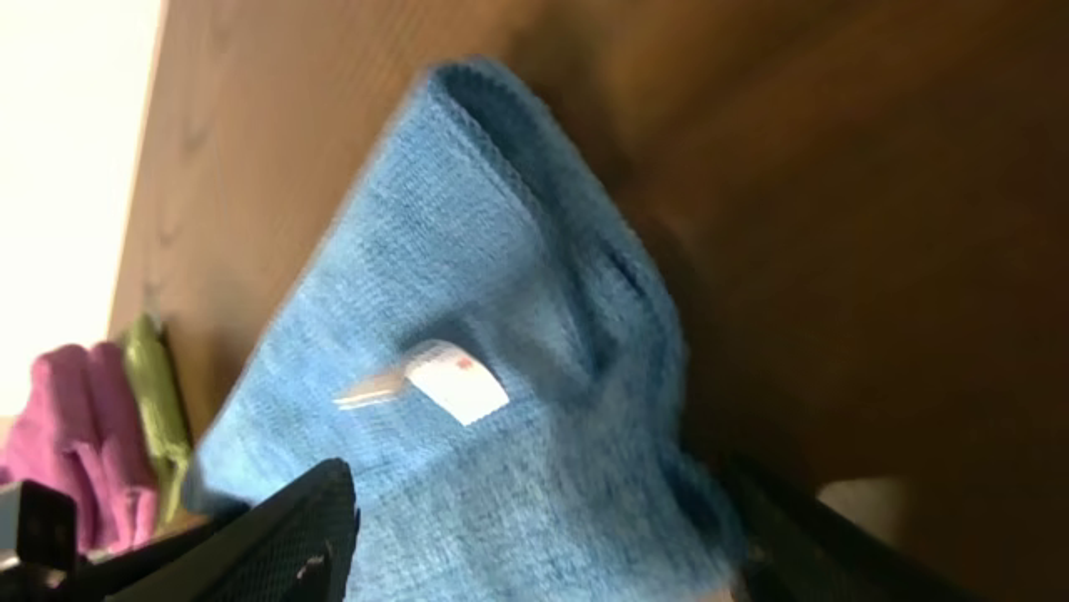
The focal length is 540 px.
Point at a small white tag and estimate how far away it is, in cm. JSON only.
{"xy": [446, 373], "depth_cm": 12.7}
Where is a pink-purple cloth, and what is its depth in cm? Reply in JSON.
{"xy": [75, 440], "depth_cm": 36.9}
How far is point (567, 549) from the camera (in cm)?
10.4
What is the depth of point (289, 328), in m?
0.162
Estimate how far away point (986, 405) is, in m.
0.068
